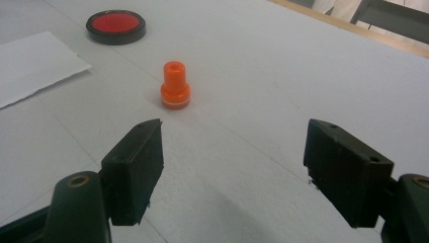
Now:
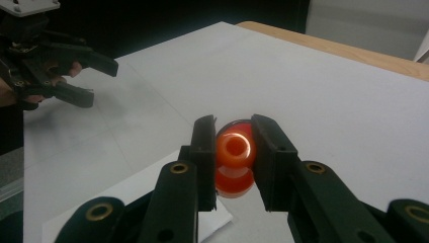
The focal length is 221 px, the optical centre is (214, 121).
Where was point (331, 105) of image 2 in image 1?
[202, 12]
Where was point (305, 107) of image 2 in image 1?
[180, 11]
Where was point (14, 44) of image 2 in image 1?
out of view
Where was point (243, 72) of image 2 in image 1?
out of view
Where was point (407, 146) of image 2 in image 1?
[245, 35]
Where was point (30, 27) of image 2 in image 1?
out of view
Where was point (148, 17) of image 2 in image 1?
out of view
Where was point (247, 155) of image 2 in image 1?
moved
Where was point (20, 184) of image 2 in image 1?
out of view
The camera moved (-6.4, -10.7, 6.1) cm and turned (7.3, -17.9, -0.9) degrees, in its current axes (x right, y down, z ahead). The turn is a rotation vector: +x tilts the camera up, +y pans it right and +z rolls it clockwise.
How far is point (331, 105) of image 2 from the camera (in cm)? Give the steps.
In image 1: (202, 12)
Lens distortion: small
Corrected for the turn = (202, 12) rotated by (-7.3, 17.9, 0.9) degrees = (273, 43)
Shift in y = 43 - 105 = -62 px
Pixels from centre = 43 - 121 = -78 px
Depth = (focal length * move down - pixels from centre * move ahead) / shift = (221 * (-10.7) - (-78) * 6.1) / (-62) = (-2364.7 - (-475.8)) / (-62) = -1888.9 / (-62) = 30.5 cm
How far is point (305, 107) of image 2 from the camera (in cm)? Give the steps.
In image 1: (180, 11)
Lens distortion: small
Corrected for the turn = (180, 11) rotated by (-7.3, 17.9, 0.9) degrees = (251, 44)
Shift in y = 44 - 107 = -63 px
Pixels from centre = 44 - 121 = -77 px
Depth = (focal length * move down - pixels from centre * move ahead) / shift = (221 * (-10.7) - (-77) * 6.1) / (-63) = (-2364.7 - (-469.7)) / (-63) = -1895 / (-63) = 30.1 cm
